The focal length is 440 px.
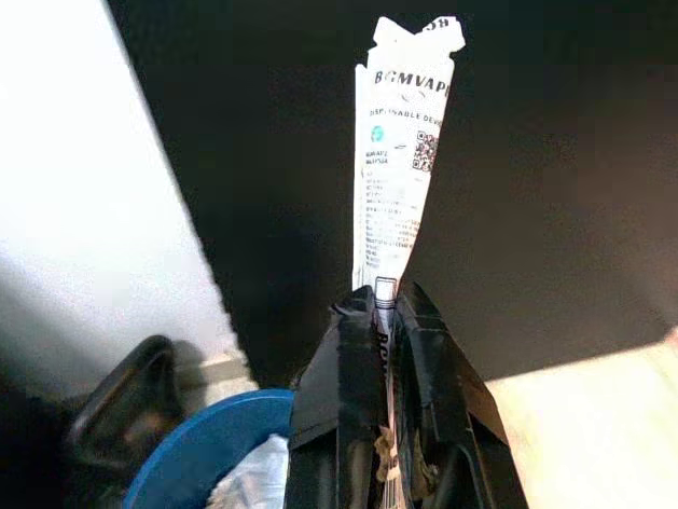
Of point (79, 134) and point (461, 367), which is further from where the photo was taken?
point (79, 134)

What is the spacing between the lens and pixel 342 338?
78 millimetres

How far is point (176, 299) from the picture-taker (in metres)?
0.737

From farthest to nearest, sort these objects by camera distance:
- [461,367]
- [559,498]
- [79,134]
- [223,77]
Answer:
[559,498], [79,134], [223,77], [461,367]

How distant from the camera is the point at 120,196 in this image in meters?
0.564

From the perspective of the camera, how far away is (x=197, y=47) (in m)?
0.329

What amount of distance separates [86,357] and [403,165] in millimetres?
884

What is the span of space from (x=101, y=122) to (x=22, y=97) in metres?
0.075

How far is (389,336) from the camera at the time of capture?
92mm

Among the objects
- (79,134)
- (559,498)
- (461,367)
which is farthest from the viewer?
(559,498)

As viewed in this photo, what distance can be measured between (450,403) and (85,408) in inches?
28.65

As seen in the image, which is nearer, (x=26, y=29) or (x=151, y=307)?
(x=26, y=29)

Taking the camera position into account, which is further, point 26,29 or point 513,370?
point 513,370

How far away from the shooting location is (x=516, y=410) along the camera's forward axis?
31.13 inches

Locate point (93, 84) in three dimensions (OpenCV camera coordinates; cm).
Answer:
(-26.0, -18.0, 45.6)

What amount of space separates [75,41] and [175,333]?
0.522 meters

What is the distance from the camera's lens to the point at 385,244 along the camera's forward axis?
95 millimetres

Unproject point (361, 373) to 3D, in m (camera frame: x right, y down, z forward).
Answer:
(0.004, 0.019, 0.070)

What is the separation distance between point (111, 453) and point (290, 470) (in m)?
0.767

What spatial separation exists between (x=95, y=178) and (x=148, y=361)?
336 mm

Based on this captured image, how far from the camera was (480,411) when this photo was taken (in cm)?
6.8

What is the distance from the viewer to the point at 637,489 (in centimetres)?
69.6

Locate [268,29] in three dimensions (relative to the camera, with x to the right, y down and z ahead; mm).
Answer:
(-53, -170, 327)
